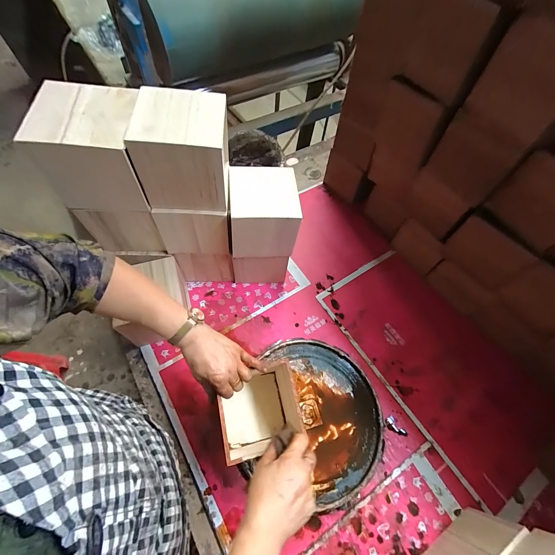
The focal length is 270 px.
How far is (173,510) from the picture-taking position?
0.337 m

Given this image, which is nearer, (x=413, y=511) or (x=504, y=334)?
(x=413, y=511)

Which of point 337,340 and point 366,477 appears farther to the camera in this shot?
point 337,340

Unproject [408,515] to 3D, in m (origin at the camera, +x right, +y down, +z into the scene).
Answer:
(0.235, 0.425, 0.488)

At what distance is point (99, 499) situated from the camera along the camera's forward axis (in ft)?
0.652

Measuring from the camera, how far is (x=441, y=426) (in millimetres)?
575

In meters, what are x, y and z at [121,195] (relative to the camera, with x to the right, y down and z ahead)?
(-0.238, -0.124, 0.417)

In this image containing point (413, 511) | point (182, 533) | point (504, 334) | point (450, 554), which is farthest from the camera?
point (504, 334)

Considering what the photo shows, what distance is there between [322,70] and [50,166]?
0.940 meters

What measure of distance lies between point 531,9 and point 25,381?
652mm

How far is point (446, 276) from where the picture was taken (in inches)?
28.29

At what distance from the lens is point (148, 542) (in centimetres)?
26.5

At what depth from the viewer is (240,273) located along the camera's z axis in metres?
0.654

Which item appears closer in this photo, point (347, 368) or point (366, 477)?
point (366, 477)

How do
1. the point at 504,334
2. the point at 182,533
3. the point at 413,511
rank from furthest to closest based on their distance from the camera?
the point at 504,334
the point at 413,511
the point at 182,533

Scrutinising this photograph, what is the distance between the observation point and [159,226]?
0.494 meters

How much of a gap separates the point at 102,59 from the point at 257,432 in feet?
3.768

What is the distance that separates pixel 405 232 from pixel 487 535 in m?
0.599

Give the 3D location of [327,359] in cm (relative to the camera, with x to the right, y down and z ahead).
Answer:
(11.2, 18.2, 60.9)

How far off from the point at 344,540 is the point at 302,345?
0.334 meters

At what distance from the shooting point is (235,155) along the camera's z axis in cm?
87.8

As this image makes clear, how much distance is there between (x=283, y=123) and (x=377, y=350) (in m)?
0.771

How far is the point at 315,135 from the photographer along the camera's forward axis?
127.5cm
